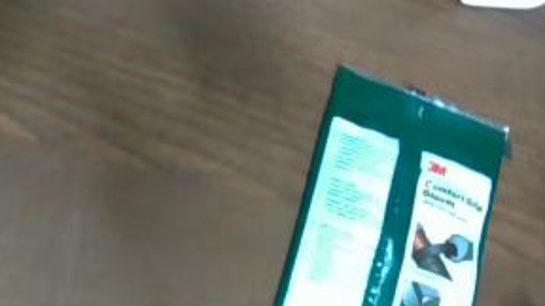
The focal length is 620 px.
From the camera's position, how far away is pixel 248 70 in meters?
0.440

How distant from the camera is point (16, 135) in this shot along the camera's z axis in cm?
37.9

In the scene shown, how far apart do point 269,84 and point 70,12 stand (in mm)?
146

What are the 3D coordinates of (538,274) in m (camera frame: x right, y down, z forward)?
(0.195, 0.090, 0.461)

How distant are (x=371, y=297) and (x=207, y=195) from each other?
0.415 feet

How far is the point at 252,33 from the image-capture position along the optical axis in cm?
44.9

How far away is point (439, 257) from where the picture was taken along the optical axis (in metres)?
0.429

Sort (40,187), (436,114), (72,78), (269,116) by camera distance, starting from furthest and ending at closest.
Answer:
(436,114)
(269,116)
(72,78)
(40,187)

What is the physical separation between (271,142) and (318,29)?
10.1 cm

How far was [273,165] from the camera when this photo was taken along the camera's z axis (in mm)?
424

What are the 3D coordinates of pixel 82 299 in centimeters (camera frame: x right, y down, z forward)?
(-11.4, 8.8, 36.3)

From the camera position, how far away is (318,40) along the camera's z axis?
46.4 centimetres

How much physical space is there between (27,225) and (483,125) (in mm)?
335

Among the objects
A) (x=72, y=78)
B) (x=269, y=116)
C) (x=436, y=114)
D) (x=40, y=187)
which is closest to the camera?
(x=40, y=187)

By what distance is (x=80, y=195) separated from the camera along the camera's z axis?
380mm

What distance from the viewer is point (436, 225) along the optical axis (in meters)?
0.435

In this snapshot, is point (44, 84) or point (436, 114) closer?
point (44, 84)

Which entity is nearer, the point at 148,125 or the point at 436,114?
the point at 148,125

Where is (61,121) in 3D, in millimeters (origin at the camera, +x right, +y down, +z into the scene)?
(-136, -20, 390)

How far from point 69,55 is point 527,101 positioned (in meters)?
0.356

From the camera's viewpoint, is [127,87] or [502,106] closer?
[127,87]

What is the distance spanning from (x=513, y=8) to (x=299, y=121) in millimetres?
229

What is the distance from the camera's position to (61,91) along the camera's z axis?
1.299 ft
